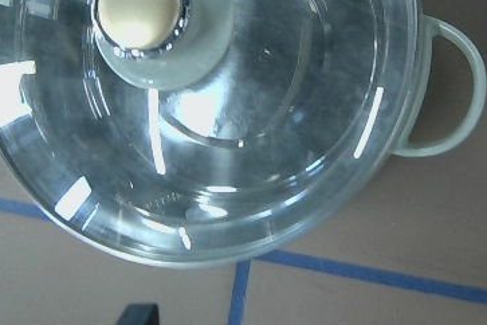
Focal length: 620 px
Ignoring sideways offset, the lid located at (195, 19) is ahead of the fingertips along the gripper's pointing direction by 11 centimetres.
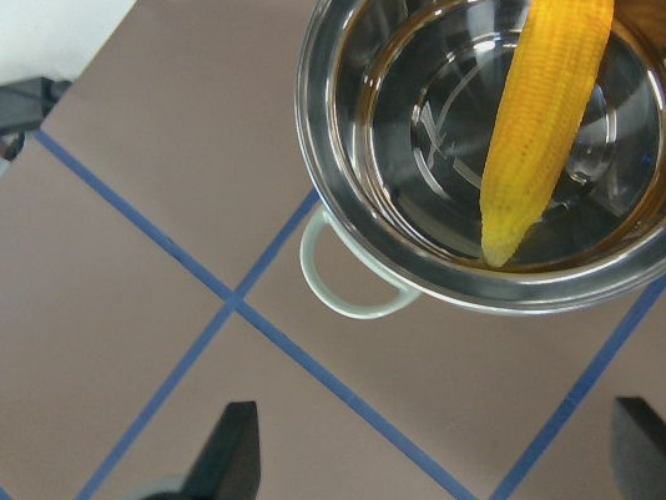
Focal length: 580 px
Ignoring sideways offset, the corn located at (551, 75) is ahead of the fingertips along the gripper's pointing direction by 19 centimetres.
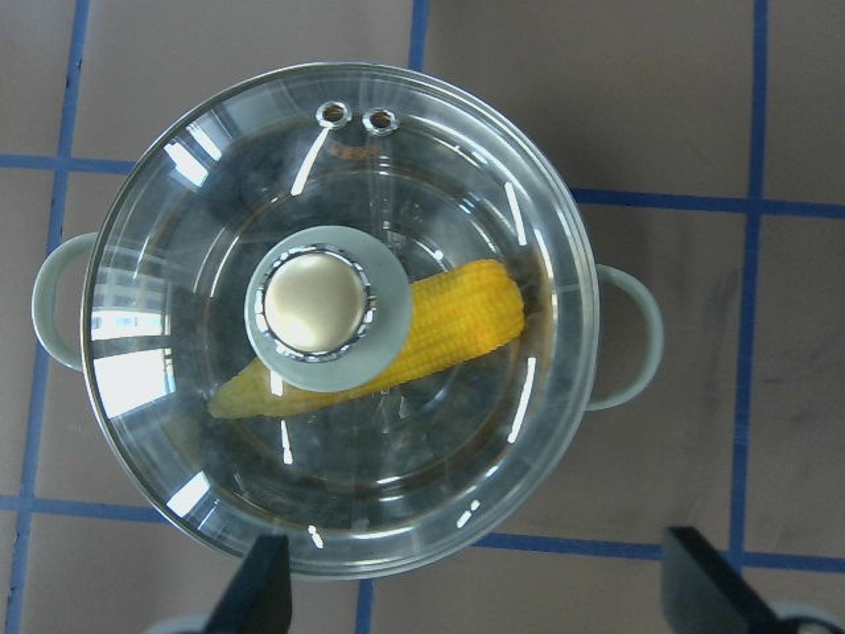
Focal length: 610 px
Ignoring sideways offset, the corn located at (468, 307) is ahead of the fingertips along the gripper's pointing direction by 17 centimetres.
